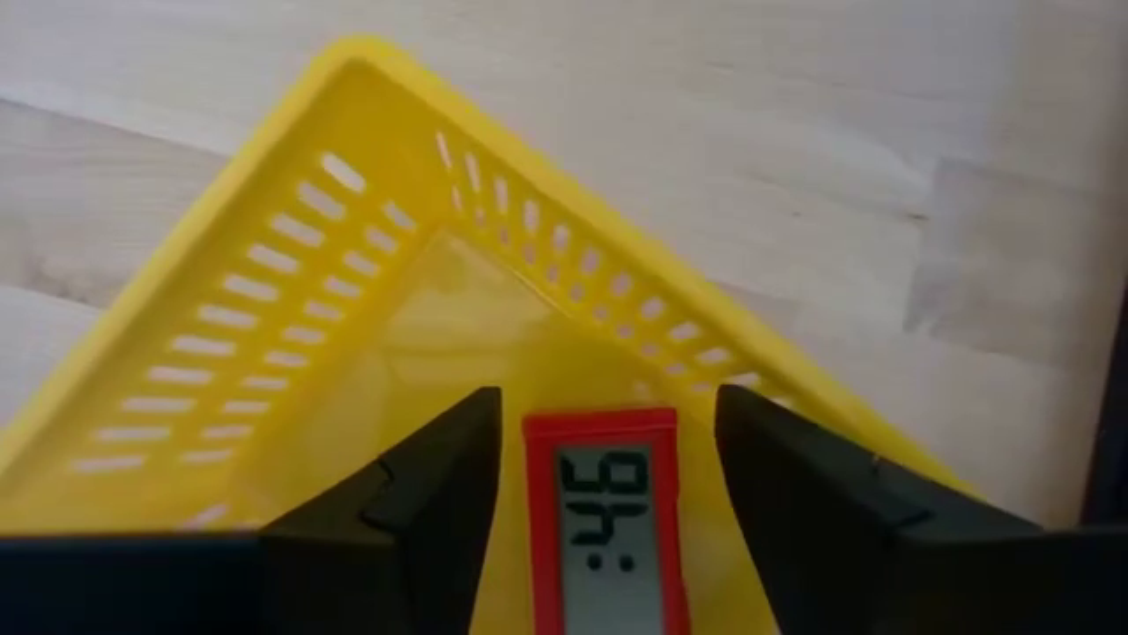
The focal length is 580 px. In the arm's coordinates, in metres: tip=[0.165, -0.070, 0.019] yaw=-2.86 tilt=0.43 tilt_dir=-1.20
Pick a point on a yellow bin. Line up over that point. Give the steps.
Yellow bin: pixel (265, 336)
Where the gripper would land: (610, 399)
Gap right in the image ≈ -0.077 m
Gap up in the image ≈ 0.016 m
Image right, in the arm's axes = (cos(yaw), sin(yaw)) = (cos(-2.86), sin(-2.86)) = (-0.961, -0.278)
Image up, in the arm's axes = (-sin(yaw), cos(yaw)) = (0.278, -0.961)
Move = gap right · image right + gap up · image up = -0.077 · (-0.961, -0.278) + 0.016 · (0.278, -0.961) = (0.078, 0.006) m
Target = tip + move = (0.165, -0.070) + (0.078, 0.006) = (0.243, -0.064) m
Length of the move = √(0.078² + 0.006²) = 0.078 m
Lined up before moving (within 0.02 m)? 0.078 ≥ 0.02, so no
